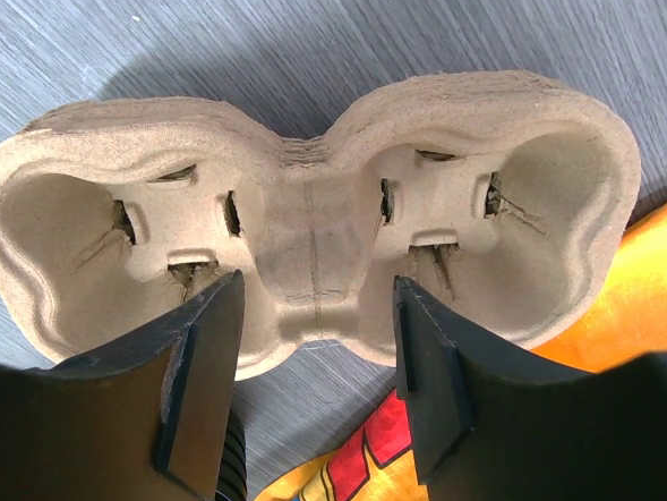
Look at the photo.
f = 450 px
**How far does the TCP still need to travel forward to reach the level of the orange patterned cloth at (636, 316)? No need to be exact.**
4 centimeters

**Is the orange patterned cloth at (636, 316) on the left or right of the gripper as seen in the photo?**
right

